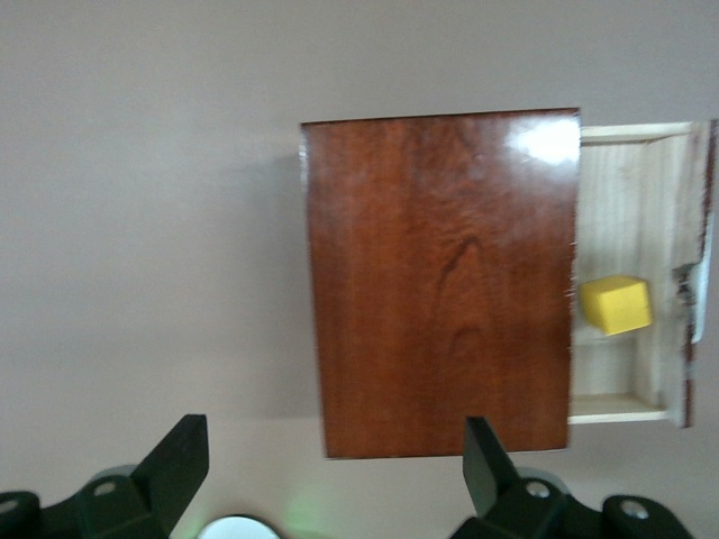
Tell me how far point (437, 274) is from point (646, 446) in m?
0.521

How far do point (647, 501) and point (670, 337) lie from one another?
1.519 ft

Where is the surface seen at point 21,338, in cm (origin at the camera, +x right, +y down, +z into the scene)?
(-53.3, 10.0, 67.4)

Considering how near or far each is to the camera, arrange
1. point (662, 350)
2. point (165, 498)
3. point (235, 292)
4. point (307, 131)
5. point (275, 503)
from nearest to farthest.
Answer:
point (165, 498)
point (307, 131)
point (662, 350)
point (235, 292)
point (275, 503)

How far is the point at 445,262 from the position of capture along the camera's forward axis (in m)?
0.421

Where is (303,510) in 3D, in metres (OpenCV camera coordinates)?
(-0.097, 0.389, 0.712)

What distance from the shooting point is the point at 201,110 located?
0.607 meters

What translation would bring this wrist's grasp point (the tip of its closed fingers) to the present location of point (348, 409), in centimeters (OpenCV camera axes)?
(-0.4, 7.8, 28.7)

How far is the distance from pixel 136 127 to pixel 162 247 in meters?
0.173

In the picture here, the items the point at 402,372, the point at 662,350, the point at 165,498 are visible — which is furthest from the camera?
the point at 662,350

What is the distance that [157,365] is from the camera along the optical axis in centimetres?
67.5

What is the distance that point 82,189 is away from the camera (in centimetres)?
63.2

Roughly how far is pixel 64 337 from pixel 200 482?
0.666m

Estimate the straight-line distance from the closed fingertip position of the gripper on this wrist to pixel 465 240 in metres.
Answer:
0.290

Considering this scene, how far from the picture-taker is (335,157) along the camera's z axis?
40.8cm

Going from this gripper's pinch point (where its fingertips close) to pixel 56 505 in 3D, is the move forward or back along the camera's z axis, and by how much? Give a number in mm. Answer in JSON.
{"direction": "back", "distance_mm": 57}

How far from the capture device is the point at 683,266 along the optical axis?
457 millimetres

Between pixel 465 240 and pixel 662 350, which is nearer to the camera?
pixel 465 240

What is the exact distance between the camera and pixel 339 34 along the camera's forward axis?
58.4 cm

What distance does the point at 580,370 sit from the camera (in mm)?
531

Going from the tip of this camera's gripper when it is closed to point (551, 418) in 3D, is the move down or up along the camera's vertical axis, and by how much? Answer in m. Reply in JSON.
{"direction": "down", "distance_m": 0.086}

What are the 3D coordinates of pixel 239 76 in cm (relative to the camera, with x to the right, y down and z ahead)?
(-17.0, -27.3, 59.7)

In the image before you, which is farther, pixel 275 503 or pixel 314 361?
pixel 275 503

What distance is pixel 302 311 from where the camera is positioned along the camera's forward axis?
65.3cm

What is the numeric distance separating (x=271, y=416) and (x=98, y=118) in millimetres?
507

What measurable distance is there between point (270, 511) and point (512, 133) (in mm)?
676

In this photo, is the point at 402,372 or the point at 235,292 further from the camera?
the point at 235,292
